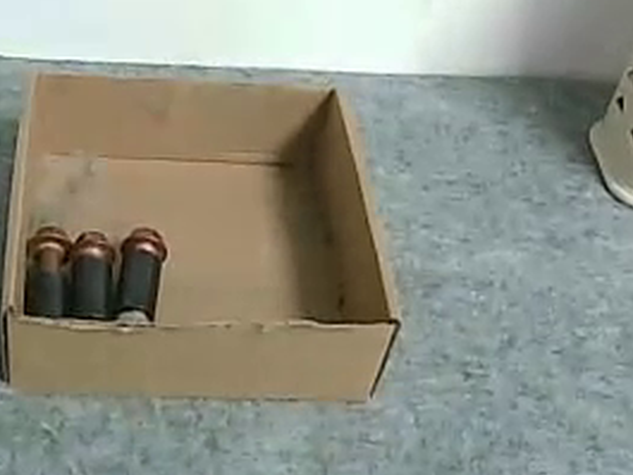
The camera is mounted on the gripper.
measured depth of point 58,423 - 0.407 m
closer to camera (point 139,27 vs point 309,270) - point 309,270
3D distance between point 285,206 and point 223,163 - 0.043 m
spatial distance point 512,239 to point 58,423 - 0.253 m
3D distance between point 306,192 and point 139,27 - 0.150 m
